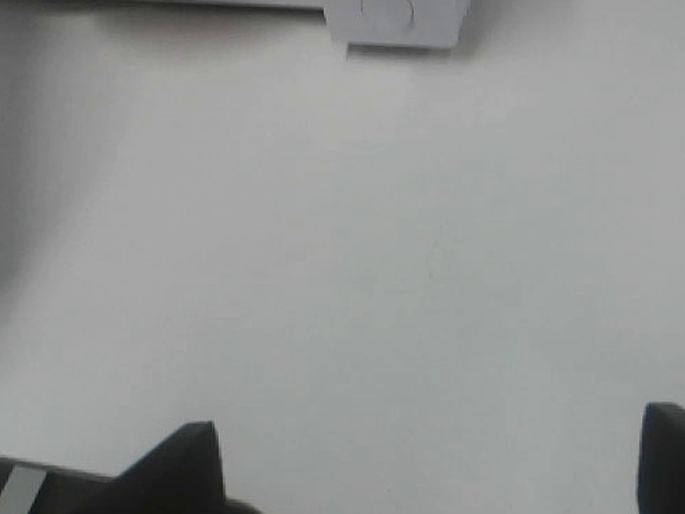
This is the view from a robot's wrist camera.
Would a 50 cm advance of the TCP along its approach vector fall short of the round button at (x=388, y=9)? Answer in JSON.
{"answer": false}
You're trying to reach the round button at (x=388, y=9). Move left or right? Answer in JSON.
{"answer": "left"}
